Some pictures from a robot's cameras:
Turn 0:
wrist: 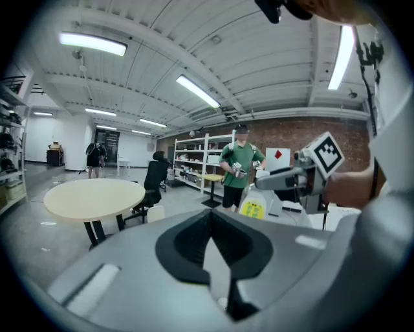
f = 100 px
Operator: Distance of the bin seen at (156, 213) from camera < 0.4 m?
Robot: no
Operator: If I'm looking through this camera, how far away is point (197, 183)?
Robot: around 3.23 m
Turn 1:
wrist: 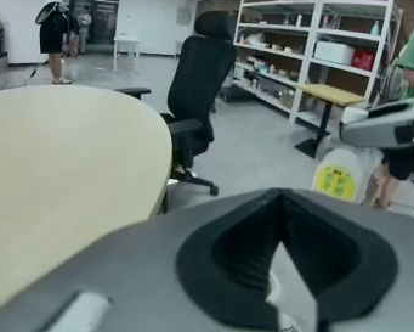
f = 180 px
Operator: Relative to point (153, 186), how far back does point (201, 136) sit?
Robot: around 0.72 m
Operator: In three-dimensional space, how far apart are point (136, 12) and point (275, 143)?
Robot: around 6.07 m
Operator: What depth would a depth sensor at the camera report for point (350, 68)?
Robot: around 1.35 m
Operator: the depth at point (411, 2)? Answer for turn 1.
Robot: around 0.63 m
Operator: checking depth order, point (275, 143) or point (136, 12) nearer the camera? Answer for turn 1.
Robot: point (275, 143)
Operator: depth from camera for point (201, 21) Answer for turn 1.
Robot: around 0.90 m
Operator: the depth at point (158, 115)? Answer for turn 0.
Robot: around 3.56 m
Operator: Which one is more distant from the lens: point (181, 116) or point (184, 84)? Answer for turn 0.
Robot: point (181, 116)
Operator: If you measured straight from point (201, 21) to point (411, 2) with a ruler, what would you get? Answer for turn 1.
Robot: around 2.56 m
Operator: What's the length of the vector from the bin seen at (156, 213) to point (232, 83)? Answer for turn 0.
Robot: around 2.59 m
